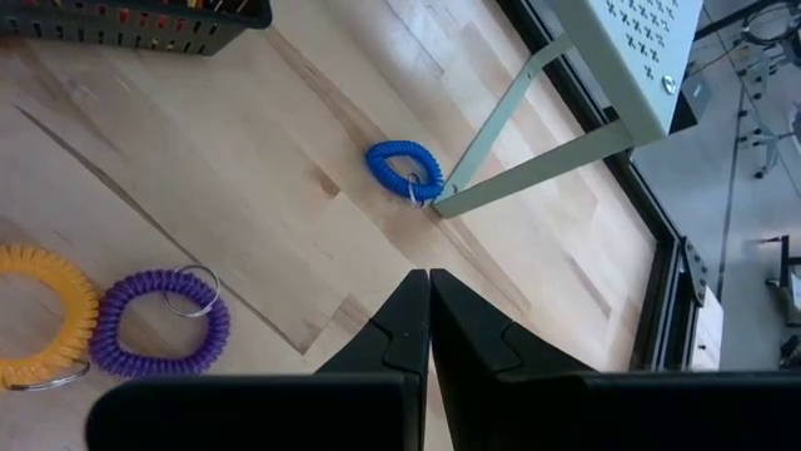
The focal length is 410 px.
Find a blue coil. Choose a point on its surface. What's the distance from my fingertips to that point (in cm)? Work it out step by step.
Where the fingertips would meet: at (437, 292), depth: about 10.9 cm
Blue coil: at (388, 149), depth: about 27.1 cm
Forward = object depth - fingertip depth = 27.1 - 10.9 = 16.2 cm
Right of the fingertips: about -1.7 cm
Down from the fingertips: about -6.7 cm
Distance = sqrt(forward^2 + right^2 + down^2) = sqrt(16.2^2 + (-1.7)^2 + (-6.7)^2) = 17.6 cm
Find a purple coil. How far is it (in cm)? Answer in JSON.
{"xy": [123, 363], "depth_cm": 16.7}
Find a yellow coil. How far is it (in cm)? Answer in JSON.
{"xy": [29, 261], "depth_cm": 15.7}
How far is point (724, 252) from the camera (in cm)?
300.5
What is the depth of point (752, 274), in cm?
326.5
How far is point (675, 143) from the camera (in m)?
2.921
